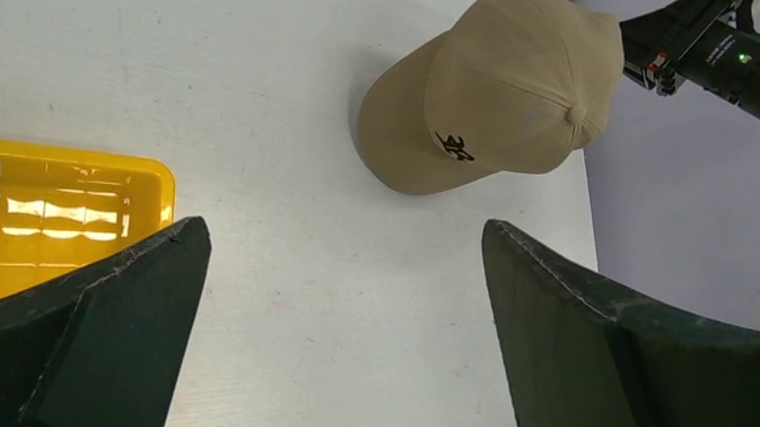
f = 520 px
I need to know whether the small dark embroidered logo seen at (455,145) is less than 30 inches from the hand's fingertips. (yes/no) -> Yes.
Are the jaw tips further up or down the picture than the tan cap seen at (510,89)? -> Down.
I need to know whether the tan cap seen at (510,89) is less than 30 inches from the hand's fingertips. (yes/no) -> Yes.
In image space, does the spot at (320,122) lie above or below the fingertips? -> Above.
